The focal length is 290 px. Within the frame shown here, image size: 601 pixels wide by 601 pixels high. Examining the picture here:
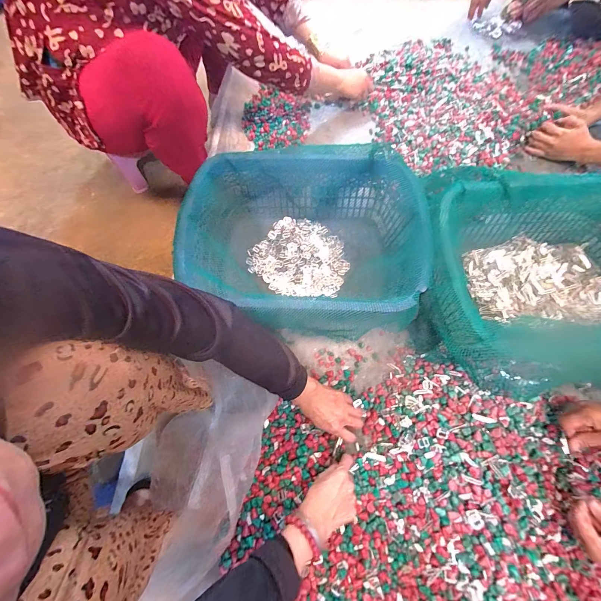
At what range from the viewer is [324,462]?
0.533m

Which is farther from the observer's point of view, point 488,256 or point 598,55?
point 598,55

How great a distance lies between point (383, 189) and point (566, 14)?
104.5 centimetres

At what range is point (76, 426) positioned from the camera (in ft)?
0.616

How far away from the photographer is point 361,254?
2.270ft

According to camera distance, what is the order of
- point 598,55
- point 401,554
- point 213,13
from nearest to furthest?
1. point 401,554
2. point 213,13
3. point 598,55

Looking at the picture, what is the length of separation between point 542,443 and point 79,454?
69.2cm

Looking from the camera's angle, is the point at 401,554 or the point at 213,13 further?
the point at 213,13

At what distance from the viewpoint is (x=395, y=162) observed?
590mm

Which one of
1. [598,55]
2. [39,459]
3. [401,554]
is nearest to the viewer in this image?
[39,459]

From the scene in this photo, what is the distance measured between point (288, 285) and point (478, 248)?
1.470ft

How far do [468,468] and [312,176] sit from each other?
0.626 m

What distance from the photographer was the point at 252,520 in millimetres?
505

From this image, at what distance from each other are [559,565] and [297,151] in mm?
863

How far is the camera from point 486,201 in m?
0.579

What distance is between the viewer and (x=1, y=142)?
1.099 metres

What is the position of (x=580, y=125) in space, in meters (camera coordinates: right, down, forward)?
(0.694, -0.434, 0.712)

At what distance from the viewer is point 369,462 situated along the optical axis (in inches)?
21.29

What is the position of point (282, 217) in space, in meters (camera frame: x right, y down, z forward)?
(-0.046, -0.209, 0.720)

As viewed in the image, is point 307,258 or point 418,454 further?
point 307,258

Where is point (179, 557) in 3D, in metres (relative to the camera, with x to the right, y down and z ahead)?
(-0.185, 0.391, 0.437)

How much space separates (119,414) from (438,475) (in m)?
0.505

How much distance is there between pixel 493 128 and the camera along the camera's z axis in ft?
2.446
